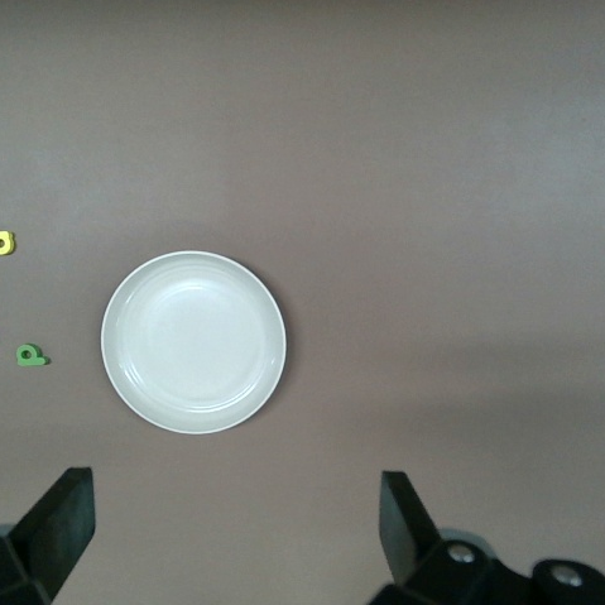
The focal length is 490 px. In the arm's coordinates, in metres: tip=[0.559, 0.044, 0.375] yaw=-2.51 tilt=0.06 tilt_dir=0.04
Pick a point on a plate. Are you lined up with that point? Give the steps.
Plate: at (192, 327)
Where the gripper would land: (277, 332)
Gap right in the image ≈ -0.094 m
Gap up in the image ≈ 0.005 m
Image right, in the arm's axes = (cos(yaw), sin(yaw)) = (cos(-2.51), sin(-2.51)) = (-0.807, -0.590)
Image up, in the arm's axes = (-sin(yaw), cos(yaw)) = (0.590, -0.807)
Move = gap right × image right + gap up × image up = -0.094 × (-0.807, -0.590) + 0.005 × (0.590, -0.807) = (0.079, 0.051) m
New position = tip + move = (0.559, 0.044) + (0.079, 0.051) = (0.638, 0.095) m
Length of the move = √(0.079² + 0.051²) = 0.094 m
Lined up (within 0.02 m)? 0.094 ≥ 0.02, so no
